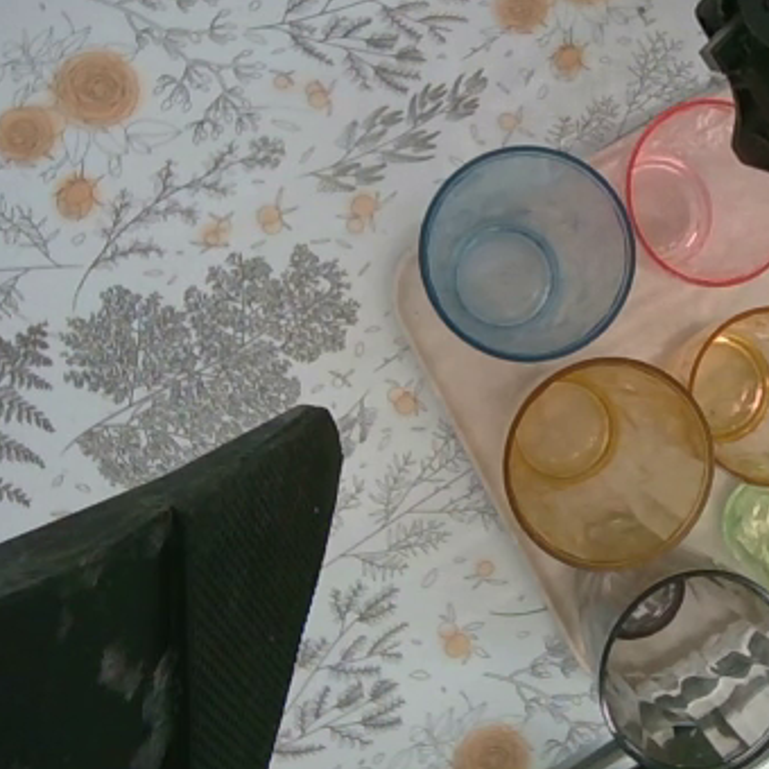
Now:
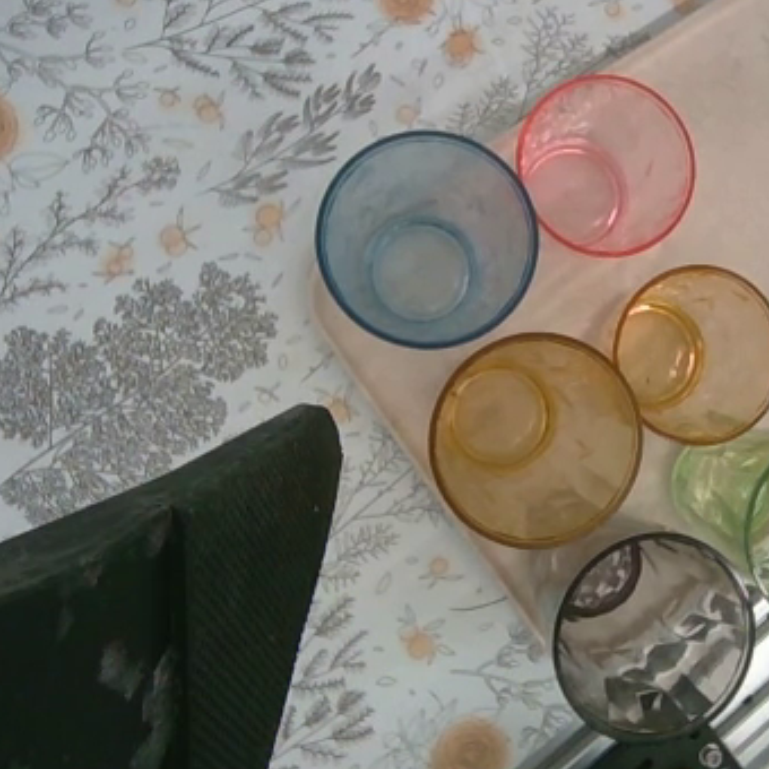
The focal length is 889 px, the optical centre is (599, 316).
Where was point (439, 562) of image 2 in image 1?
[486, 565]
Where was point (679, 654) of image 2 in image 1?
[713, 687]
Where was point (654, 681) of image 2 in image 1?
[686, 711]
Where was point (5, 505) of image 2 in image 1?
[82, 455]
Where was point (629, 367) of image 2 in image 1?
[700, 398]
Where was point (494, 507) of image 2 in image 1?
[552, 521]
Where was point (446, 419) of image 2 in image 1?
[519, 429]
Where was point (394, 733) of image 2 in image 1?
[421, 727]
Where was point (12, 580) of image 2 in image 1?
on the gripper
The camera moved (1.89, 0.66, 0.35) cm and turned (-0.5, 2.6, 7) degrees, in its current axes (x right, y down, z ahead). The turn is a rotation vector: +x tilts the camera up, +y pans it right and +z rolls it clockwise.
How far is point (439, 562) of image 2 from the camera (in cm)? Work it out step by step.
Same point in image 1: (486, 565)
Lens distortion: small
With the camera's turn undone = (486, 565) rotated by (0.5, -2.6, -7) degrees = (476, 573)
Shift in x = 476 - 439 = 37 px
Pixels from centre = 476 - 599 = -123 px
Depth = (focal length × move right - pixels from centre × move ahead) / shift = (889 × 1.89 - (-123) × 0.35) / 37 = (1680.21 - (-43.05)) / 37 = 1723.26 / 37 = 46.6 cm
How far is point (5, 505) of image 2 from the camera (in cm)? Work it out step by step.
Same point in image 1: (82, 455)
Lens distortion: too large to triangulate
Estimated depth ≈ 42.5 cm
